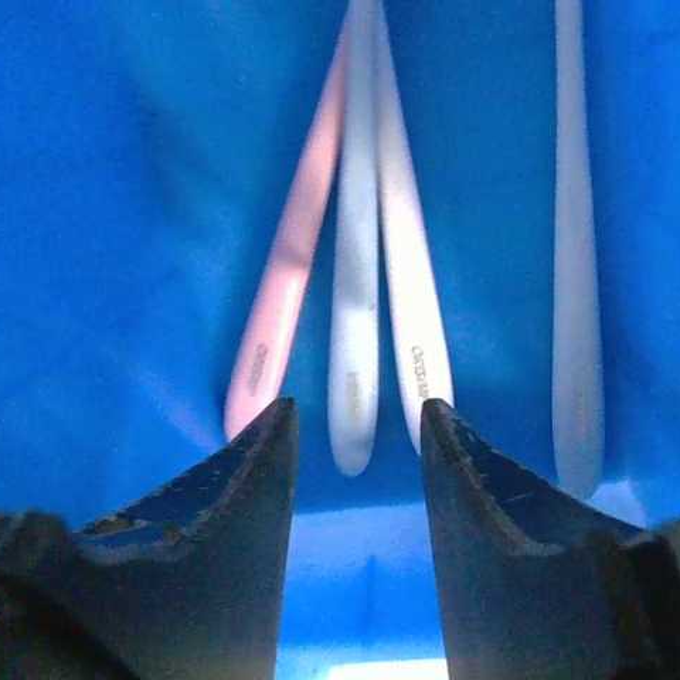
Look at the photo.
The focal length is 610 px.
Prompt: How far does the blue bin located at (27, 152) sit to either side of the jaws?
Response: 6.9 cm left

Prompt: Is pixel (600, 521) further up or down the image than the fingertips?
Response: down

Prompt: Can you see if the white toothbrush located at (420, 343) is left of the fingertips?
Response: no

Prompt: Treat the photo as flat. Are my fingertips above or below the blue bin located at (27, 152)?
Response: below

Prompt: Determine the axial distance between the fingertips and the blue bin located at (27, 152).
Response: 2.9 cm

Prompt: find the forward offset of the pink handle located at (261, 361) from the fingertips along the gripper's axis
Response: 3.3 cm

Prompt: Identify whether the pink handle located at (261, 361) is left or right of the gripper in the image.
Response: left

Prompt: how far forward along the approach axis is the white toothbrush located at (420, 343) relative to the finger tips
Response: 3.1 cm

